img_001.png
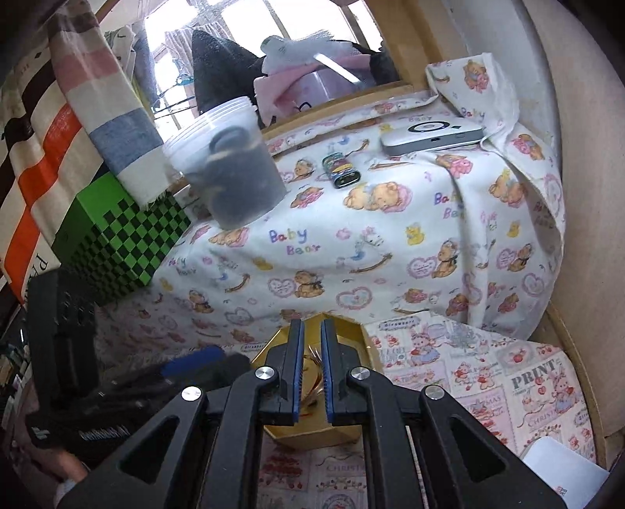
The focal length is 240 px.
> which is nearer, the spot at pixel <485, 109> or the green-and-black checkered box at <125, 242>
spot at pixel <485, 109>
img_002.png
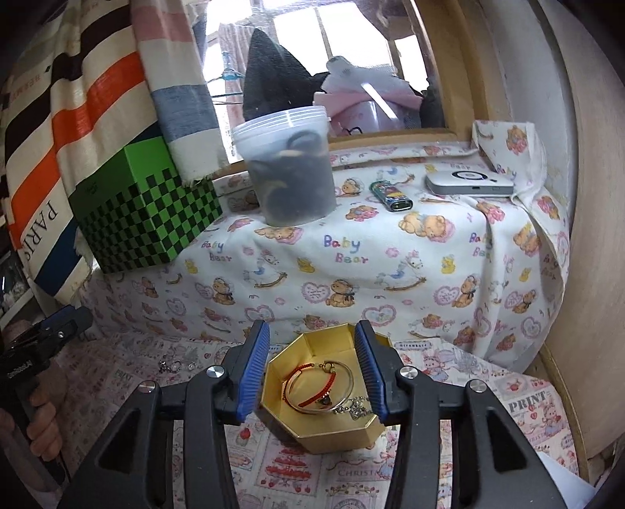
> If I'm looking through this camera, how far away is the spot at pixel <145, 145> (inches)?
7.1
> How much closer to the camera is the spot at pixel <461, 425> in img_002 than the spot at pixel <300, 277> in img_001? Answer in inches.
6.5
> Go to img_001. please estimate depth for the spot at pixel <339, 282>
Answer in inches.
8.7
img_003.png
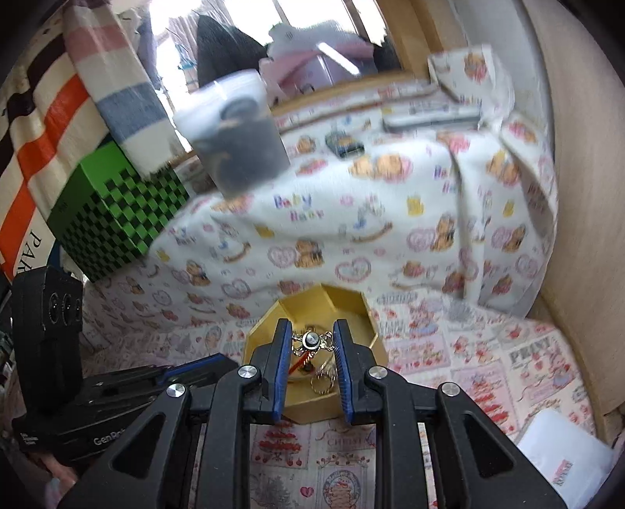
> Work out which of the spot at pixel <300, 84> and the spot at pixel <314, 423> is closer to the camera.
spot at pixel <314, 423>
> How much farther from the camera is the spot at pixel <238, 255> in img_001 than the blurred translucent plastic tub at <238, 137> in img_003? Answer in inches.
1.2
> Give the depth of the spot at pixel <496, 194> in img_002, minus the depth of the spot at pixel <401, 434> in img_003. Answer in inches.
5.2
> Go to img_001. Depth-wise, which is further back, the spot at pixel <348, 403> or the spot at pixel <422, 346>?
spot at pixel <422, 346>
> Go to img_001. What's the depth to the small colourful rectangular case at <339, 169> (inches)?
7.5
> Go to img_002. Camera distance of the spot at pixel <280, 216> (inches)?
8.8
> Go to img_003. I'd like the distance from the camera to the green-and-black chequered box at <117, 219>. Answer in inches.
7.3
